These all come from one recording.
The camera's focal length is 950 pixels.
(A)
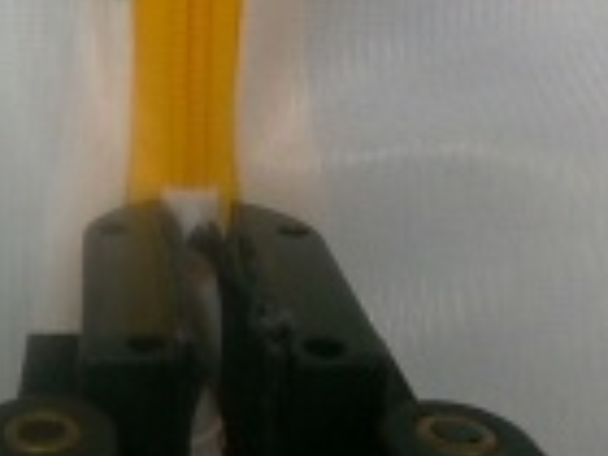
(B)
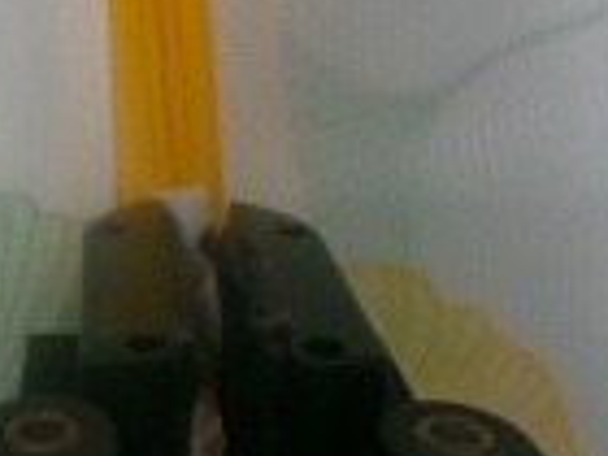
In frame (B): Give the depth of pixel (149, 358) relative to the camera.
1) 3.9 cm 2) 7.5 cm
2)
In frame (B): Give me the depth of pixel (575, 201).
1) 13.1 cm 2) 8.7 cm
1)
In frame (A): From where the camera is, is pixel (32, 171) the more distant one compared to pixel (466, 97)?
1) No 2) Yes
1)
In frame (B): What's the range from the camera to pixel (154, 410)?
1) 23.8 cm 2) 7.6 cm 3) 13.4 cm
2)
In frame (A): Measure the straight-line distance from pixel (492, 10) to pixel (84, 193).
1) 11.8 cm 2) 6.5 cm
2)
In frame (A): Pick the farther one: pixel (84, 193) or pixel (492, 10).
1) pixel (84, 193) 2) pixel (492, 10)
2)
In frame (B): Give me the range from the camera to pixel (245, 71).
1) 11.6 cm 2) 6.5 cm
1)
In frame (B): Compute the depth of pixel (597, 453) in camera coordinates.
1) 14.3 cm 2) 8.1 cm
1)
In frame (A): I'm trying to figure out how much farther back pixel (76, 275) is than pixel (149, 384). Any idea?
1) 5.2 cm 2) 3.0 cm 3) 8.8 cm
2)
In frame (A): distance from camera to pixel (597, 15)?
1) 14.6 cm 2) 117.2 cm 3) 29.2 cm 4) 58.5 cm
1)
